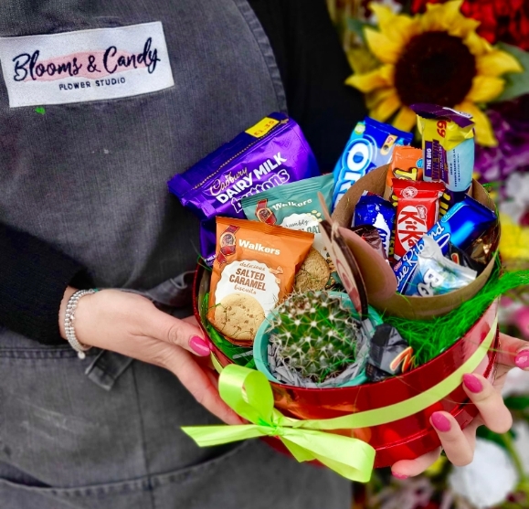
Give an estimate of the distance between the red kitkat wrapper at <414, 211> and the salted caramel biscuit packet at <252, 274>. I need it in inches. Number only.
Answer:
5.8
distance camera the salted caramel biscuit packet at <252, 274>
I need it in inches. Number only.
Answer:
27.8
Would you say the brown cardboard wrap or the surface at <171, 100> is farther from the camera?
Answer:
surface at <171, 100>
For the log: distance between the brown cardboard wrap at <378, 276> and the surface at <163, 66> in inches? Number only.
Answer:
12.0
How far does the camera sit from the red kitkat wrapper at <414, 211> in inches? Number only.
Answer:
27.5
